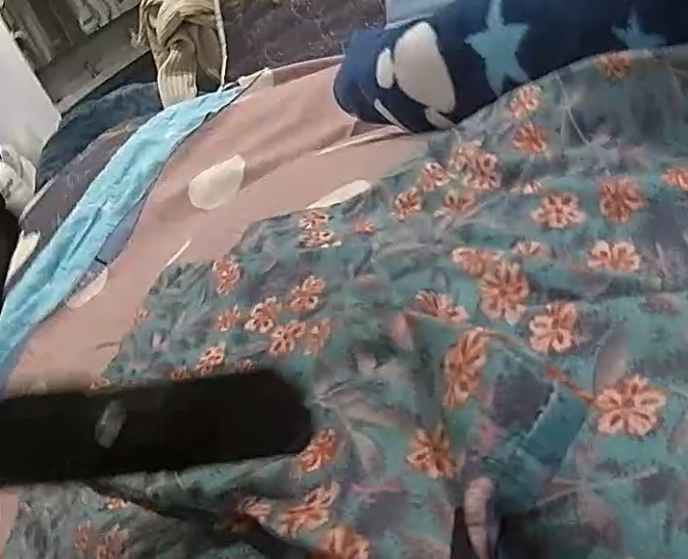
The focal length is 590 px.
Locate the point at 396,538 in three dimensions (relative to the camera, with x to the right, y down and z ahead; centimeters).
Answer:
(1.2, 6.5, 13.9)

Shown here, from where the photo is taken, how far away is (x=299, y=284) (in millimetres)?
273

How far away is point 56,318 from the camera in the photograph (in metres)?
0.60

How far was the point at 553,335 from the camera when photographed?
17.2 cm

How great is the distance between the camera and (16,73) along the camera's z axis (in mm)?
2667

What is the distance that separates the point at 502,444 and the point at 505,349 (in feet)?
0.10

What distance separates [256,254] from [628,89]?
201 mm

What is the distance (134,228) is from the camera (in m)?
0.66

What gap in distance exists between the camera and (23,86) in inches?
106.47

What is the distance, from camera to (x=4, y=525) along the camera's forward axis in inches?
11.28

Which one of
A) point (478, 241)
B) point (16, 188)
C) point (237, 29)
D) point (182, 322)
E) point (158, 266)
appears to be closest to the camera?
point (478, 241)

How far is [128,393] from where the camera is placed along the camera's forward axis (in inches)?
4.38

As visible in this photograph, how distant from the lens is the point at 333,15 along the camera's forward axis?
107.1 centimetres

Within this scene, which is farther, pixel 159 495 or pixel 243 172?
pixel 243 172

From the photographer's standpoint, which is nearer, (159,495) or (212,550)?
(212,550)

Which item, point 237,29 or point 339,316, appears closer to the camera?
point 339,316

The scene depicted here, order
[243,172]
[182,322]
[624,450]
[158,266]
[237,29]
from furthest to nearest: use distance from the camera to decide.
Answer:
1. [237,29]
2. [243,172]
3. [158,266]
4. [182,322]
5. [624,450]

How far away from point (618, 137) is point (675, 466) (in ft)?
0.53

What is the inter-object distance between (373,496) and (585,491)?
5.8cm

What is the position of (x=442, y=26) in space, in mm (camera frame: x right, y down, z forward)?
(53, -158, 340)

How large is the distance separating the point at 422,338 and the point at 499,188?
0.328 feet

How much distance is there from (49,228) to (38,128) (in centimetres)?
250.5

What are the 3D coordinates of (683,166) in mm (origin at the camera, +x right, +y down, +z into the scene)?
(129, -49, 201)
